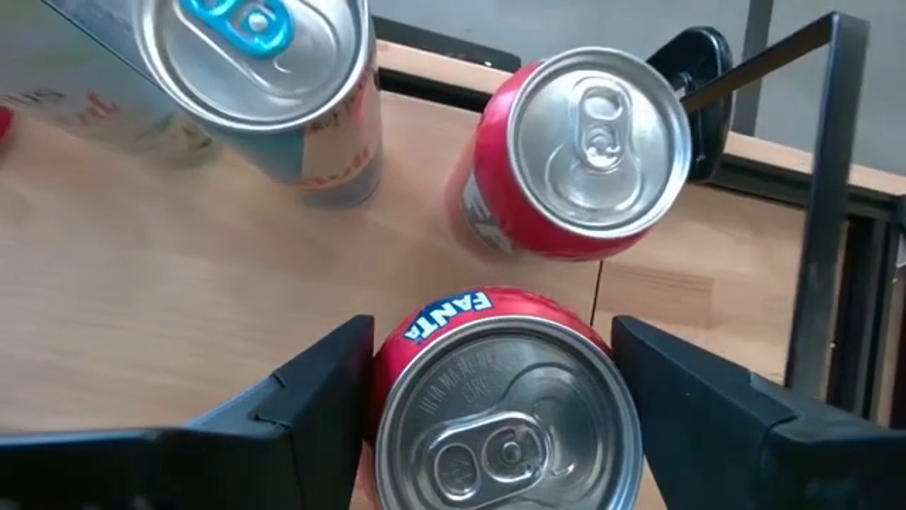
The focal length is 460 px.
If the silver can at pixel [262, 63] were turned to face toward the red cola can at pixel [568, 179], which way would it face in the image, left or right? right
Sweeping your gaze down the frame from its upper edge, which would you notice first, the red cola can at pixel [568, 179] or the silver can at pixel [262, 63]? the silver can
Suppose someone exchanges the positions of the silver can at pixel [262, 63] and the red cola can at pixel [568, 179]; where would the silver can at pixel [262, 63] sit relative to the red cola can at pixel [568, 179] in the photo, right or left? right
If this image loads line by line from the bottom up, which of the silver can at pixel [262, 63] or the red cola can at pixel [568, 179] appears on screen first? the red cola can
